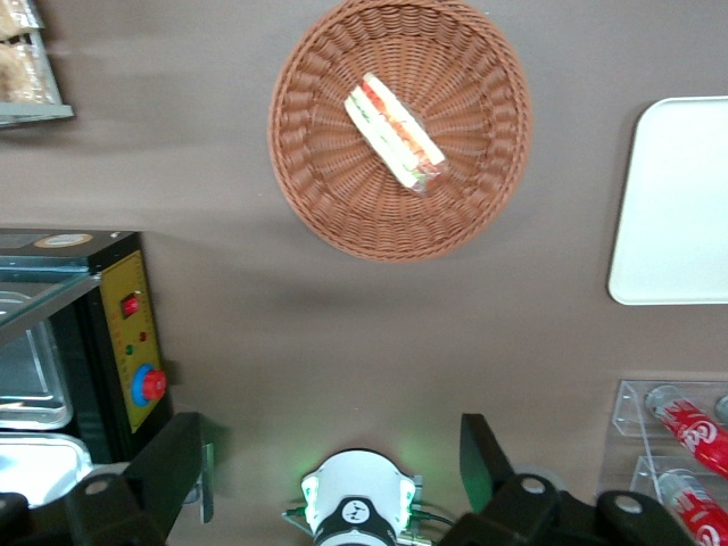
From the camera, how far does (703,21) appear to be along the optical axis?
1.623 ft

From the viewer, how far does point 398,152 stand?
1.469 ft

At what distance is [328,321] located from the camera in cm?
64.1

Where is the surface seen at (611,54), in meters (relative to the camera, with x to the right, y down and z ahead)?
(0.283, -0.261, 0.508)

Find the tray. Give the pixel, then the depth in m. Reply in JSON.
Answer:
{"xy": [677, 205], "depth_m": 0.565}

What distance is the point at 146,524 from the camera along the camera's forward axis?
86mm

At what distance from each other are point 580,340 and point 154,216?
625mm

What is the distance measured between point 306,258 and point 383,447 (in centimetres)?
34.1

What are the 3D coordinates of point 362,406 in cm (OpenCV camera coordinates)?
(-0.8, 20.0, 69.1)

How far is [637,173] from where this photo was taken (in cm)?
55.2

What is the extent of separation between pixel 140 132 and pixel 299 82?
22.2 centimetres

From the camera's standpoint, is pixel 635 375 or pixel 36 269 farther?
pixel 635 375

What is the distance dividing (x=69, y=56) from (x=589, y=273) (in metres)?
0.71

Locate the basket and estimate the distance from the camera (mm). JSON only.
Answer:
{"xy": [330, 193], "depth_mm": 562}

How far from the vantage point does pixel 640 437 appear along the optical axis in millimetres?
694

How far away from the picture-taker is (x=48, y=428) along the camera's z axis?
0.56 metres

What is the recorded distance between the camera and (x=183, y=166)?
1.862ft

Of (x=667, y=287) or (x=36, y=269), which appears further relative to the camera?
(x=667, y=287)

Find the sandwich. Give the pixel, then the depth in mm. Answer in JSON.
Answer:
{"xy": [394, 132], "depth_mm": 455}

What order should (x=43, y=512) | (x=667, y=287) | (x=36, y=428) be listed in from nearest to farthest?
(x=43, y=512), (x=36, y=428), (x=667, y=287)
